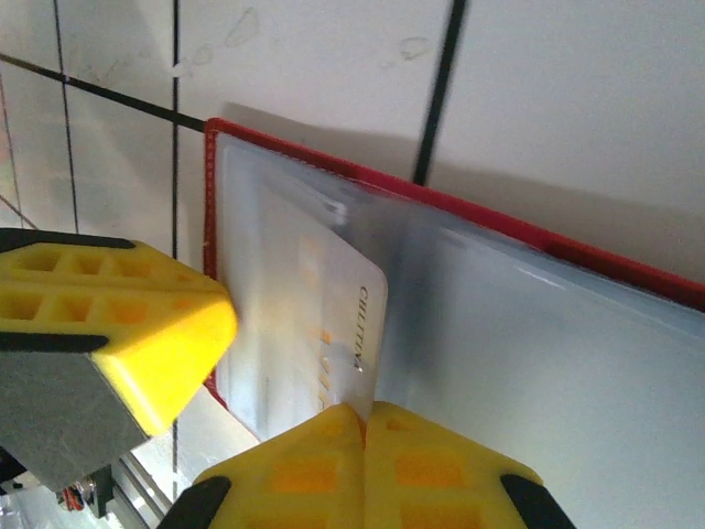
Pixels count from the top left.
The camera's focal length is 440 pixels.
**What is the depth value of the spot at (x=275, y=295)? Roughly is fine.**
0.12 meters

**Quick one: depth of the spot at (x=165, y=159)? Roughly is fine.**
0.16 meters

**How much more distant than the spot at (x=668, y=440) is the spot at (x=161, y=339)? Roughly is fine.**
0.04 meters

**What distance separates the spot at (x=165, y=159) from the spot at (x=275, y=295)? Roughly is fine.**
0.08 meters

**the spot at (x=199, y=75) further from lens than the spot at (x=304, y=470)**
Yep

